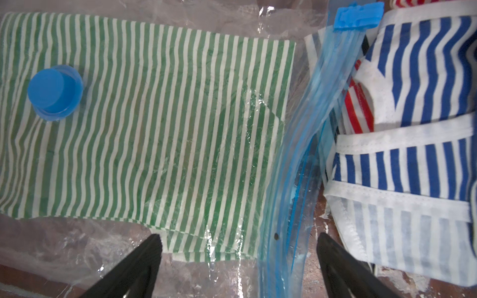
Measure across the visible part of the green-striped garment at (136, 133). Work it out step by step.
True span ≈ 19.1 cm
Edges: (125, 221), (150, 23)
Apparent span = √((150 − 125)² + (221 − 23)²) = 200 px
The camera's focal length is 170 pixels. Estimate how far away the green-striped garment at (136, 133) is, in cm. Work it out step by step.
Distance from the camera = focal length × true span ÷ apparent span = 170 × 19.1 ÷ 200 = 16.2 cm
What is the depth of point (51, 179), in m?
0.168
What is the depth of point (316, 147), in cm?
16.0
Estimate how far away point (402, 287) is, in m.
0.154
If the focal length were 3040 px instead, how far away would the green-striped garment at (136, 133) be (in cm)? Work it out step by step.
Distance from the camera = focal length × true span ÷ apparent span = 3040 × 19.1 ÷ 200 = 290.3 cm
